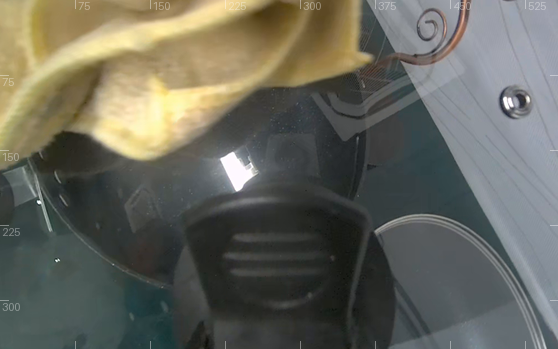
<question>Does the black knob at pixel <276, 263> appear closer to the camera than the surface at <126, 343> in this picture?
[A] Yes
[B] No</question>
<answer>A</answer>
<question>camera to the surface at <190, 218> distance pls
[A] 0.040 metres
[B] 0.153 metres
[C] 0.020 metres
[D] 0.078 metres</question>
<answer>D</answer>
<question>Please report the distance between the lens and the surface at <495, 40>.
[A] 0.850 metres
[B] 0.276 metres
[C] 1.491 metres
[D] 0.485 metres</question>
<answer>D</answer>
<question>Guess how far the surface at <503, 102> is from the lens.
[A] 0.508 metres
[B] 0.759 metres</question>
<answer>A</answer>
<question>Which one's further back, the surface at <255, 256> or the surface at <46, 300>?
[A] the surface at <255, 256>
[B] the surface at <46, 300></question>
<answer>B</answer>
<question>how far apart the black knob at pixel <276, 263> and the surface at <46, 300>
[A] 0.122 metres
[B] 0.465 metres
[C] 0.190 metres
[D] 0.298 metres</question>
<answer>D</answer>
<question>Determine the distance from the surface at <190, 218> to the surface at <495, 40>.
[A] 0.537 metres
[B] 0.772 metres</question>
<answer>A</answer>
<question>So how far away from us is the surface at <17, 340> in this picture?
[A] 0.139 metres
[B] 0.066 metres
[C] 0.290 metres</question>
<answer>C</answer>
